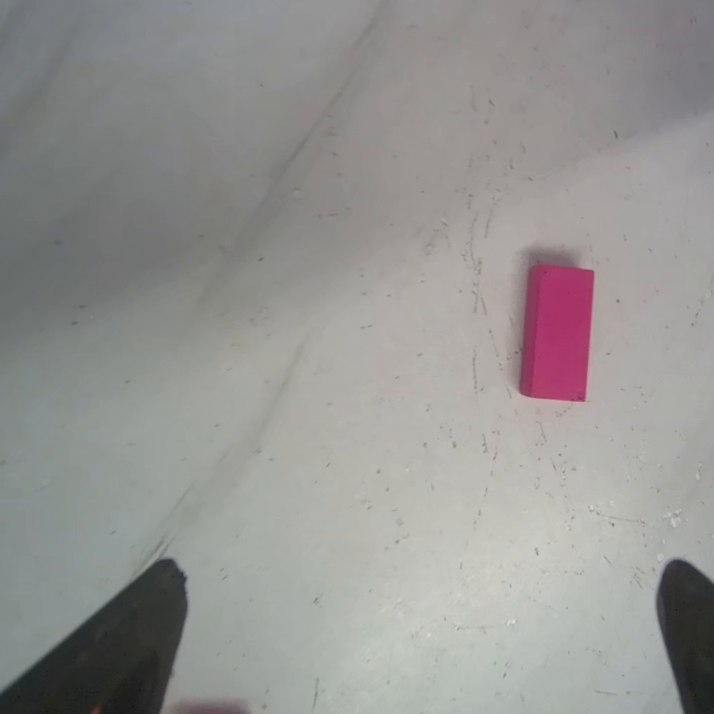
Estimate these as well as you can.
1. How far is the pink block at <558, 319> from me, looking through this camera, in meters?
The depth is 0.227 meters.
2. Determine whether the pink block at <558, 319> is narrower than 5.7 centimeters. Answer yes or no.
Yes.
